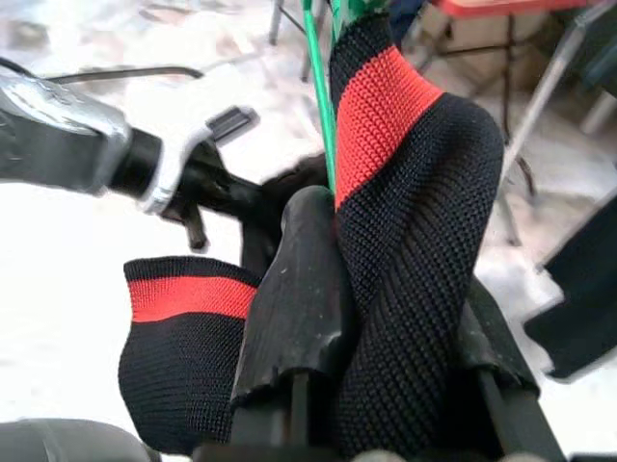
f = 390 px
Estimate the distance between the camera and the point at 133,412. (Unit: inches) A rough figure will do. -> Estimated at 4 inches.
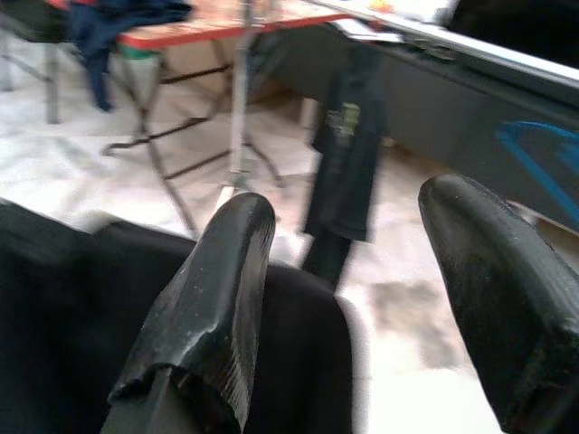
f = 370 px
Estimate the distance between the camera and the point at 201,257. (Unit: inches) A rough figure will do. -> Estimated at 3 inches.
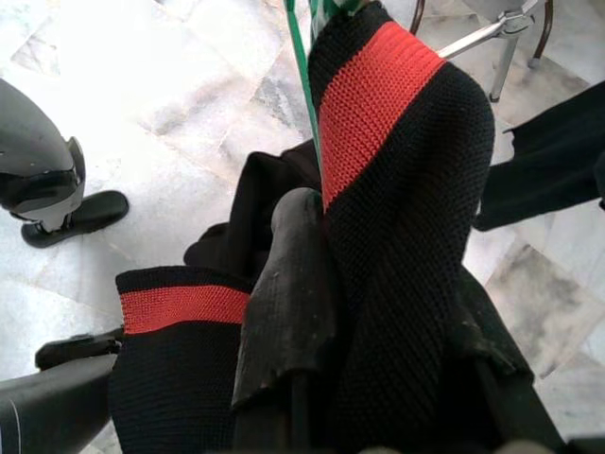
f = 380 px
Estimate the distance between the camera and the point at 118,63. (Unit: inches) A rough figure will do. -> Estimated at 33 inches.
